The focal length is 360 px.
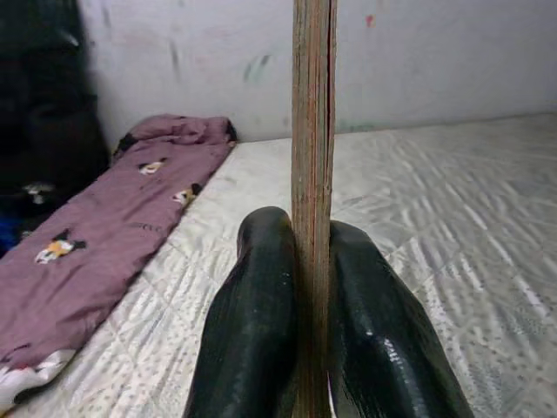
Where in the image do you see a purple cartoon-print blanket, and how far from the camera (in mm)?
(97, 236), 898 mm

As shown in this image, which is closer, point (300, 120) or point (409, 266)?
point (300, 120)

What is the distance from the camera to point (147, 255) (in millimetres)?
804

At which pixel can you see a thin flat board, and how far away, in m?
[312,130], 0.079 m

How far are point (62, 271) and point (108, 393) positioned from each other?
37.7 centimetres

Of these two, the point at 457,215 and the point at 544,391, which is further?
the point at 457,215

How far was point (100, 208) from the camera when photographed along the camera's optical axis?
1.026m

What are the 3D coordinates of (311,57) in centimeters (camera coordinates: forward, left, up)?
(7.7, -0.7, 3.3)

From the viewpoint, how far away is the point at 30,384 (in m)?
0.519

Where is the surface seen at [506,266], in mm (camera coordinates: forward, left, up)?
(628, -408, -105)

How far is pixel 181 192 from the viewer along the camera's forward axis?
40.59 inches

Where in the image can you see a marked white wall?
(436, 61)

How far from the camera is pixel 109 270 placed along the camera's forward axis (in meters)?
0.754

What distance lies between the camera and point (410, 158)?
109.4cm

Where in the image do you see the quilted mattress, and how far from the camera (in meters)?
(453, 219), 0.775 meters

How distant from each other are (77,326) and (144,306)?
0.112 m

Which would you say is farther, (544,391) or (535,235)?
(535,235)

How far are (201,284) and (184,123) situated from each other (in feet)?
2.839

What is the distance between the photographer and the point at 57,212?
1.051 metres

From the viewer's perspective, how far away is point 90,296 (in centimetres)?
67.4

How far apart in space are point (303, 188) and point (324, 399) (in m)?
0.048
